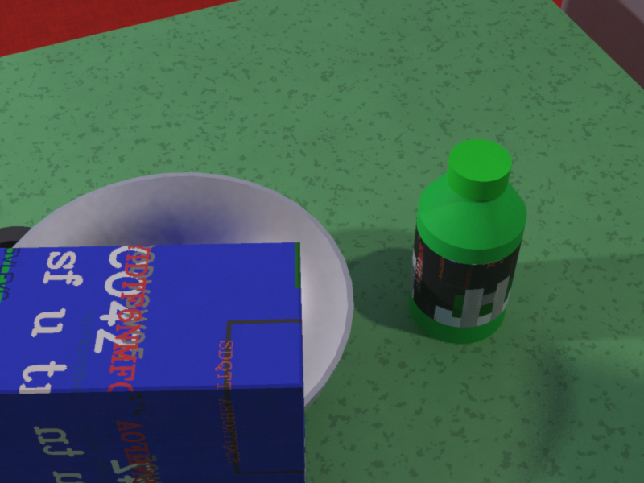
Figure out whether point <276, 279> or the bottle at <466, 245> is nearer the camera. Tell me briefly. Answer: Point <276, 279>, by the look of it.
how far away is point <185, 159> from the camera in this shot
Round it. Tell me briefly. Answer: Close to 63 cm.
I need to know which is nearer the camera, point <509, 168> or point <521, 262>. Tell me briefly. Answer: Point <509, 168> is nearer the lens.
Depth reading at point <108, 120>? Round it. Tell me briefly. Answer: Close to 65 cm.
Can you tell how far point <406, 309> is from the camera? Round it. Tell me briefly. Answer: Looks like 54 cm.
